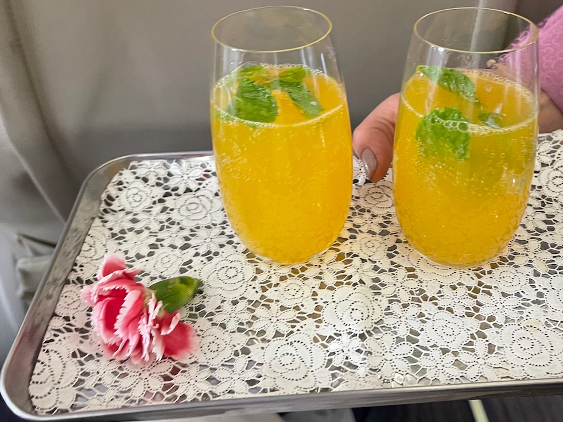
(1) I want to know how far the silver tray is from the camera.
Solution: 345 mm.
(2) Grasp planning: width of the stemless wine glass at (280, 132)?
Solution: 62 mm.
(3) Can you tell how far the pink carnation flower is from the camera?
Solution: 357 mm.
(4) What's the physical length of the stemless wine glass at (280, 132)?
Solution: 117 mm.
